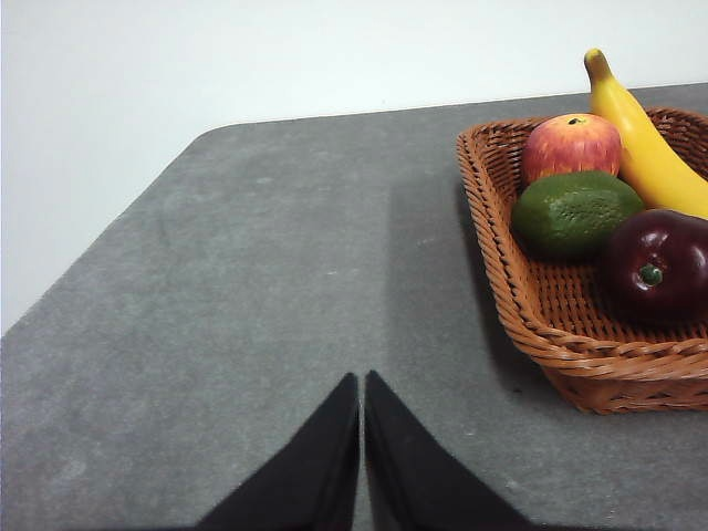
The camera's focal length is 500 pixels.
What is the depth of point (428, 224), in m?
0.422
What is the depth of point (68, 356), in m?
0.324
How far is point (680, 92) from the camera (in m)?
0.634
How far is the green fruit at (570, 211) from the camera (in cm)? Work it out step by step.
True size ≈ 6.9 cm
Opposite edges: (529, 250), (610, 175)
Size in the image = √((610 - 529)² + (250 - 175)²) = 110 px
Depth = focal length · true size / size in the image = 500 · 6.9 / 110 = 31.4 cm
